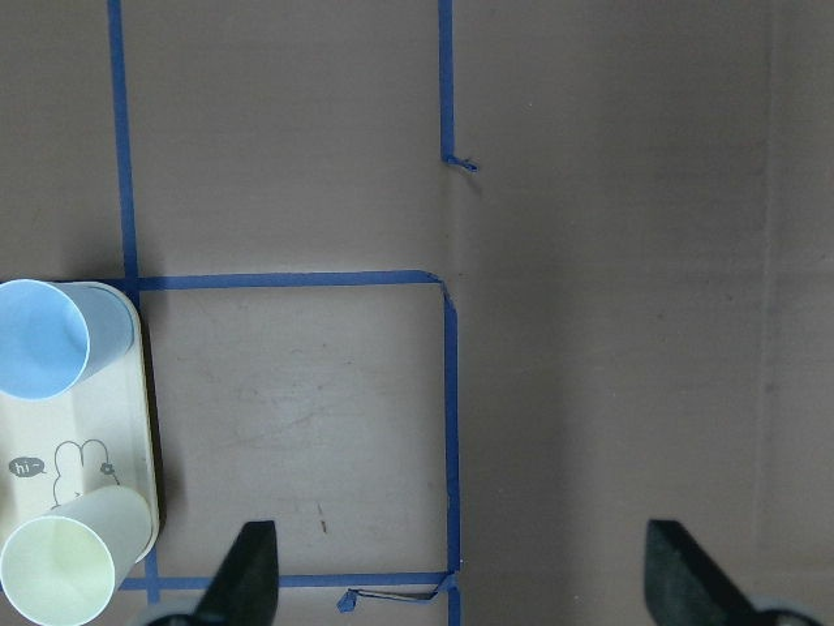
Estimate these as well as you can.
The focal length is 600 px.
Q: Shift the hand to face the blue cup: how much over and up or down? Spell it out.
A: Left twenty-eight centimetres; up one centimetre
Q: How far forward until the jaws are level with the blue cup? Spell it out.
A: Thirty centimetres
